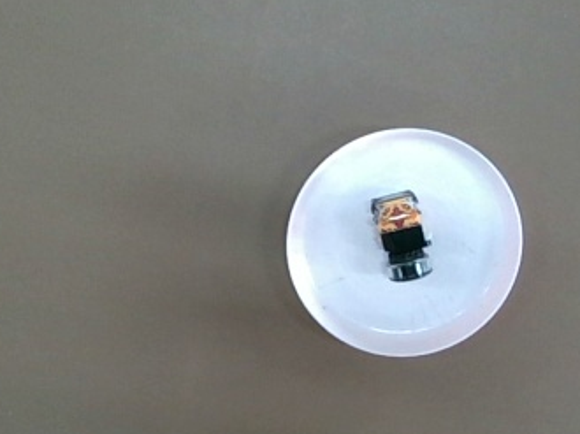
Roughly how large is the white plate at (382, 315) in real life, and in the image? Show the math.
Actual span: about 18.5 cm
Edges: (287, 242), (521, 242)
Span in the image = 521 - 287 = 234 px
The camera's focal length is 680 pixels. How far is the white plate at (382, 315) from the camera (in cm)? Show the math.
Distance from the camera = focal length * actual span / span in the image = 680 * 18.5 / 234 = 53.8 cm
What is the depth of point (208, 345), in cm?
57.2
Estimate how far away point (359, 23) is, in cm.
52.1
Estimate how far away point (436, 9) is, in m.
0.516
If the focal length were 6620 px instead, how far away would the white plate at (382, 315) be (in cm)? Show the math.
Distance from the camera = focal length * actual span / span in the image = 6620 * 18.5 / 234 = 523.4 cm
